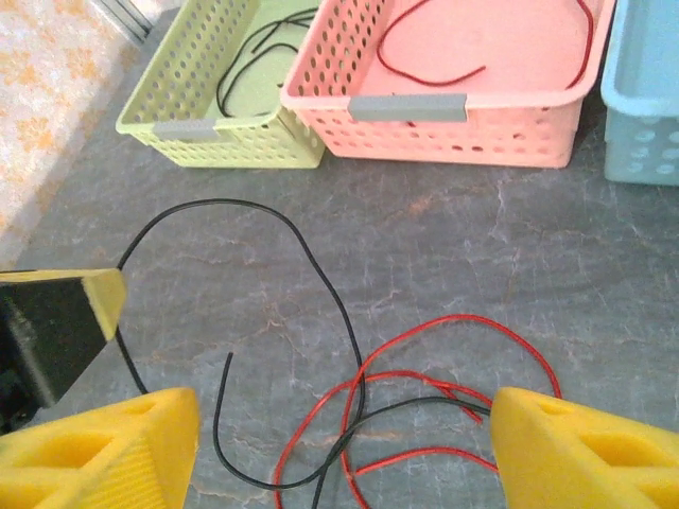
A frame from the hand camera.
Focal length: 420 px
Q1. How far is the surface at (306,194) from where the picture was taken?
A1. 38.1 centimeters

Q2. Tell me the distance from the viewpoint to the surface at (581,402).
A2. 22.9 centimeters

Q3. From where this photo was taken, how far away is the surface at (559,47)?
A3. 32.6 centimeters

